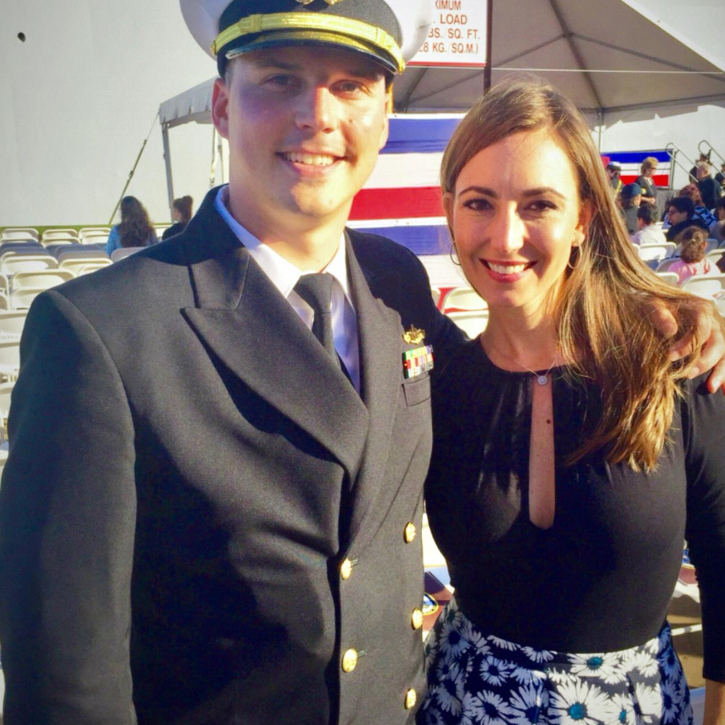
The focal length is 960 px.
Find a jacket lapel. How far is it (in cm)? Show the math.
Position in the image: (374, 391)
Endpoints: (347, 233), (367, 543)
Apparent size = sqrt((367 - 347)^2 + (543 - 233)^2) = 311 px
Real size ≈ 34.7 cm
Depth = focal length * real size / apparent size = 960 * 34.7 / 311 = 107.1 cm
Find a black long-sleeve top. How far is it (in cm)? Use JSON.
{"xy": [593, 521], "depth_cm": 114.2}
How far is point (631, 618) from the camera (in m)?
1.16
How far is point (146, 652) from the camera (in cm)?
98.0
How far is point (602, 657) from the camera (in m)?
1.15
